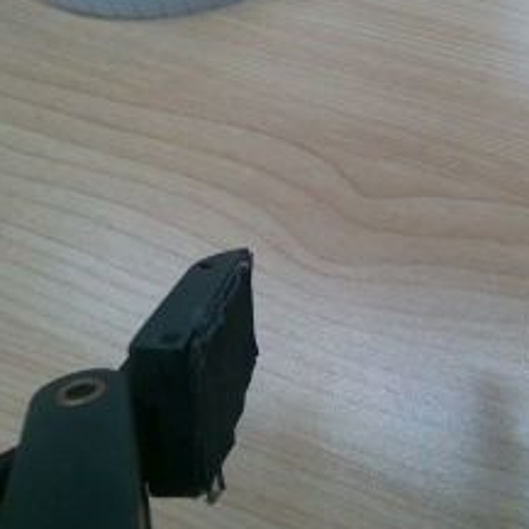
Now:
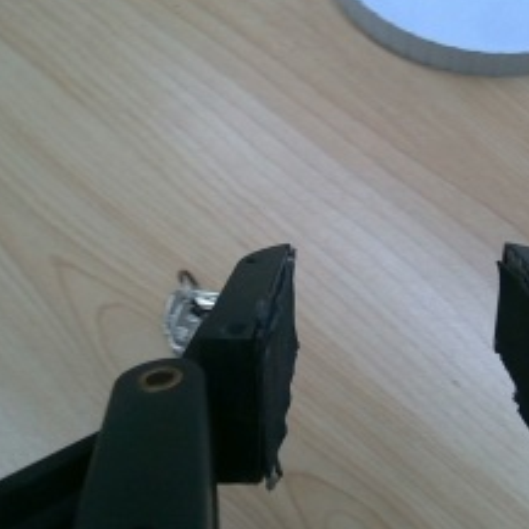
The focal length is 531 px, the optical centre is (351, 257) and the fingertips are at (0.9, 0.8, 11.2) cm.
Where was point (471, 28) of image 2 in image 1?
out of view
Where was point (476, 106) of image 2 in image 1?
[202, 36]
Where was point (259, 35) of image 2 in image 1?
out of view
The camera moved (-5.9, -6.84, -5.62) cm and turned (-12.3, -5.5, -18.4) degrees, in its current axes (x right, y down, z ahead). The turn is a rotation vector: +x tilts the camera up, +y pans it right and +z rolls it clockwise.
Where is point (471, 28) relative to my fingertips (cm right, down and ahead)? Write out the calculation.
Same point in image 1: out of view, so can't triangulate
Depth ≈ 23.4 cm
Right of the camera = (x - centre x) * depth / focal length = (471 - 351) * 23.4 / 531 = 5.3 cm
Down from the camera = (y - centre y) * depth / focal length = (28 - 257) * 23.4 / 531 = -10.1 cm
Offset = (right, down, depth) - fingertips = (5.3, -10.1, 23.4) - (0.9, 0.8, 11.2) = (4.4, -10.9, 12.2) cm
Between the fingers? no
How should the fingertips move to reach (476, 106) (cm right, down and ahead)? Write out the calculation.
Same point in image 1: (202, 36)
Lens distortion: small
Corrected for the turn = (202, 36) rotated by (12.3, 5.5, 18.4) degrees = (344, -140)
Disparity in y = -140 - 106 = -246 px
Pixels from centre = -140 - 257 = -397 px
Depth = (focal length * move down - pixels from centre * move ahead) / disparity = (531 * (-6.84) - (-397) * (-5.62)) / (-246) = (-3632.04 - 2231.14) / (-246) = -5863.18 / (-246) = 23.8 cm
Right of the camera = (x - centre x) * depth / focal length = (476 - 351) * 23.8 / 531 = 5.6 cm
Down from the camera = (y - centre y) * depth / focal length = (106 - 257) * 23.8 / 531 = -6.8 cm
Offset = (right, down, depth) - fingertips = (5.6, -6.8, 23.8) - (0.9, 0.8, 11.2) = (4.7, -7.6, 12.6) cm
Between the fingers? no
